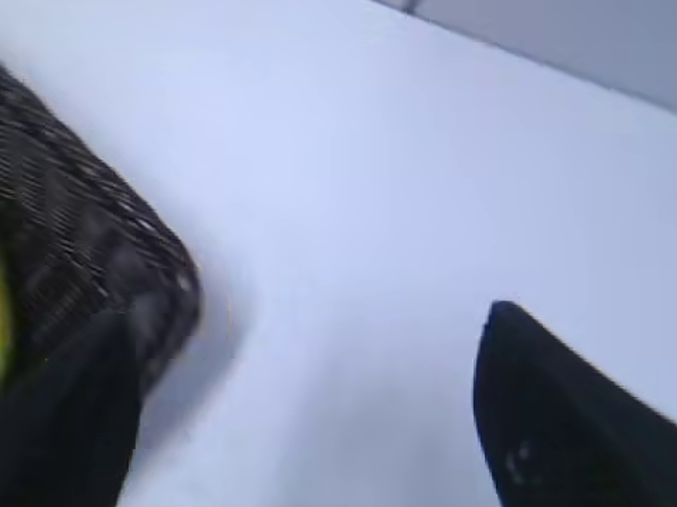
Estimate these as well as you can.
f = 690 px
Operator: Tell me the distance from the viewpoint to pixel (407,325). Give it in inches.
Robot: roughly 15.3 in
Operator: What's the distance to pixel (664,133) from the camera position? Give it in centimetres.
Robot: roughly 42.3 cm
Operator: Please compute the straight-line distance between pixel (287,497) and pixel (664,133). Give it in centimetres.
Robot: roughly 30.4 cm
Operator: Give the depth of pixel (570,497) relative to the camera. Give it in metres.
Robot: roughly 0.089 m
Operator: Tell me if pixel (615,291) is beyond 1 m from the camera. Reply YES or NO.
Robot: NO
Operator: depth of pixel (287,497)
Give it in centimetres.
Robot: roughly 37.1 cm
